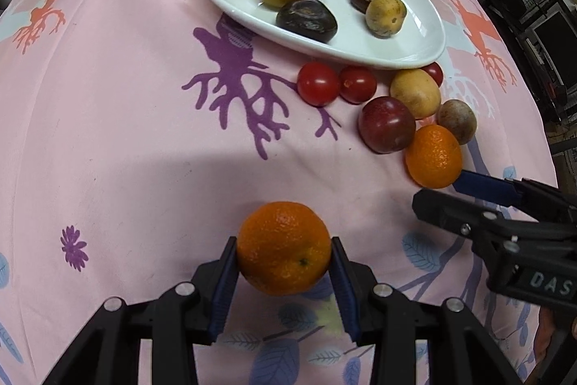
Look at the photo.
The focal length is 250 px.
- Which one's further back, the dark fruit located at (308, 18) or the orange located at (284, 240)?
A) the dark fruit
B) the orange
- A)
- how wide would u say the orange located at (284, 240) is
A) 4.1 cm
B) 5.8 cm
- A)
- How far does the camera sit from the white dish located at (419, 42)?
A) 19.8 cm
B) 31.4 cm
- A)
